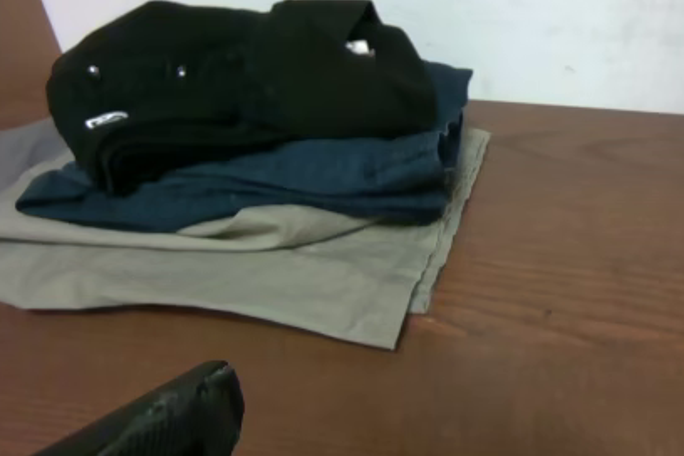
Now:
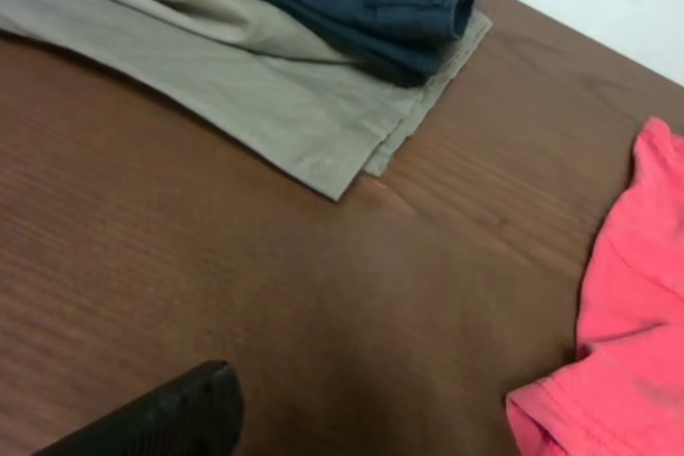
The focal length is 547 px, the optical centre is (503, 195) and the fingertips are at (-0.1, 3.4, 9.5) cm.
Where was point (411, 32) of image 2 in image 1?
[409, 182]
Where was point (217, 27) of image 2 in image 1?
[256, 240]
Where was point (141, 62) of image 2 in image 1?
[207, 293]
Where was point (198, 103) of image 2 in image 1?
[258, 308]
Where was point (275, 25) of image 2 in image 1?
[301, 220]
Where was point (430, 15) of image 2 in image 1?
[418, 163]
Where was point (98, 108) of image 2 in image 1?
[185, 342]
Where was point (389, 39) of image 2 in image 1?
[396, 193]
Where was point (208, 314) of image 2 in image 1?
out of view
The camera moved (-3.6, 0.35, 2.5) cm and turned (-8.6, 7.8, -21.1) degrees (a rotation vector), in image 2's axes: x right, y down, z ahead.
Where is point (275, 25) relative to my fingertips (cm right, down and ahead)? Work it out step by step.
Match in image 1: (301, 220)
Lens distortion: small
Without the rotation = (301, 220) rotated by (8.6, -7.8, 21.1) degrees = (230, 44)
Shift in x = 230 - 275 = -45 px
Pixels from centre = 230 - 503 = -273 px
Depth = (focal length * move right - pixels from centre * move ahead) / shift = (547 * (-3.6) - (-273) * 2.5) / (-45) = (-1969.2 - (-682.5)) / (-45) = -1286.7 / (-45) = 28.6 cm
Right of the camera = (x - centre x) * depth / focal length = (275 - 503) * 28.6 / 547 = -11.9 cm
Down from the camera = (y - centre y) * depth / focal length = (25 - 195) * 28.6 / 547 = -8.9 cm
Offset = (right, down, depth) - fingertips = (-11.9, -8.9, 28.6) - (-0.1, 3.4, 9.5) = (-11.8, -12.3, 19.1) cm
Is that point where the fingertips would close? no
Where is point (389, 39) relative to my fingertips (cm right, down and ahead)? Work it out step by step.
Match in image 1: (396, 193)
Lens distortion: small
Without the rotation = (396, 193) rotated by (8.6, -7.8, 21.1) degrees = (339, 56)
Shift in x = 339 - 389 = -50 px
Pixels from centre = 339 - 503 = -164 px
Depth = (focal length * move right - pixels from centre * move ahead) / shift = (547 * (-3.6) - (-164) * 2.5) / (-50) = (-1969.2 - (-410)) / (-50) = -1559.2 / (-50) = 31.2 cm
Right of the camera = (x - centre x) * depth / focal length = (389 - 503) * 31.2 / 547 = -6.5 cm
Down from the camera = (y - centre y) * depth / focal length = (39 - 195) * 31.2 / 547 = -8.9 cm
Offset = (right, down, depth) - fingertips = (-6.5, -8.9, 31.2) - (-0.1, 3.4, 9.5) = (-6.4, -12.3, 21.7) cm
Is that point where the fingertips would close? no
